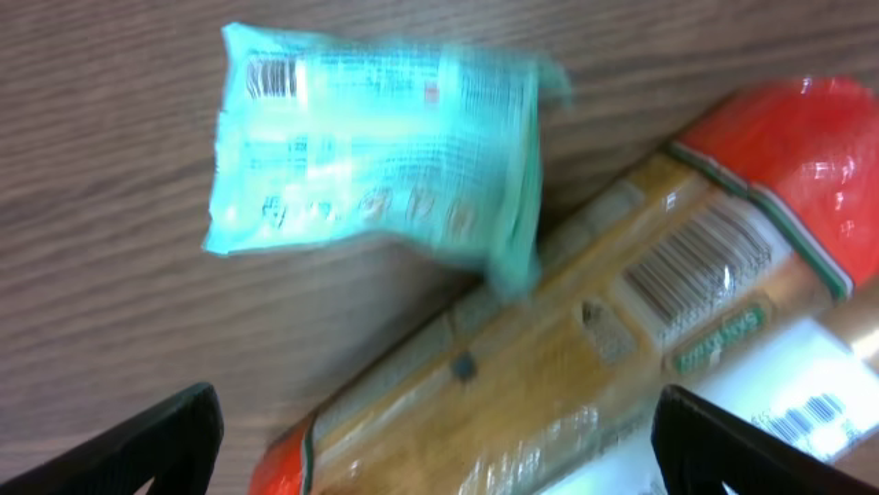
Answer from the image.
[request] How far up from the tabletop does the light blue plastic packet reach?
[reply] 3.9 centimetres.
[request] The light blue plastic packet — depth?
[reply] 15.3 centimetres.
